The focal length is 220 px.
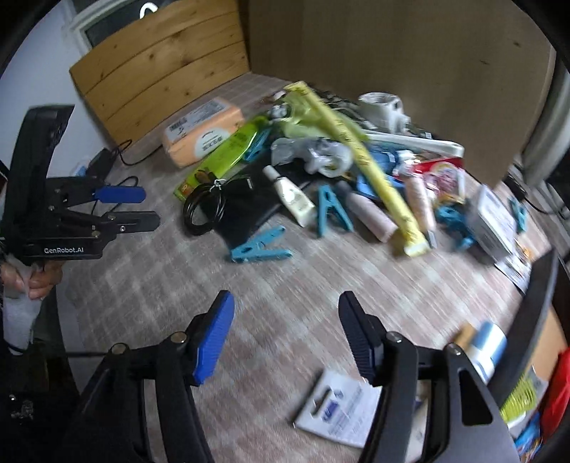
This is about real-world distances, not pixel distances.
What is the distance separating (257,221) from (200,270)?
7.6 centimetres

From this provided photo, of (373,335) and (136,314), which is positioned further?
(136,314)

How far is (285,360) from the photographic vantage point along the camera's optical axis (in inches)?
6.28

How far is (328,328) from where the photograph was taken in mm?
167

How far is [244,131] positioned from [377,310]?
26.3 centimetres

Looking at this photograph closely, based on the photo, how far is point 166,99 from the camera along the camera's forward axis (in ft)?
1.18

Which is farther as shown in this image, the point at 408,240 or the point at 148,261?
the point at 148,261

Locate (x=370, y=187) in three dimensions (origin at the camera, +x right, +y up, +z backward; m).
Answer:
(0.081, 0.048, -0.195)

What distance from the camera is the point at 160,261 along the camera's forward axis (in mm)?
220

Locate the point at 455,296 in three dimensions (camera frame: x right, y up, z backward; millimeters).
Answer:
(158, -55, -155)

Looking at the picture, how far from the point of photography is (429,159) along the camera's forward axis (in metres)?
0.19

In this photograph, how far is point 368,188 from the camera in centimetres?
19.5

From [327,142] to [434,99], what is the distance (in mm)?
174

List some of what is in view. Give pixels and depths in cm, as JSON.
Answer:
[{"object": "white leaflet", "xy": [338, 413], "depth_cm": 12.6}]

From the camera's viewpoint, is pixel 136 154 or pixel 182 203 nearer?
pixel 182 203

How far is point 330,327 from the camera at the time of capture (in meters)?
0.17

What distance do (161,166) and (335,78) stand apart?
1.055 ft

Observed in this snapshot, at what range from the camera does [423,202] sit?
177 millimetres
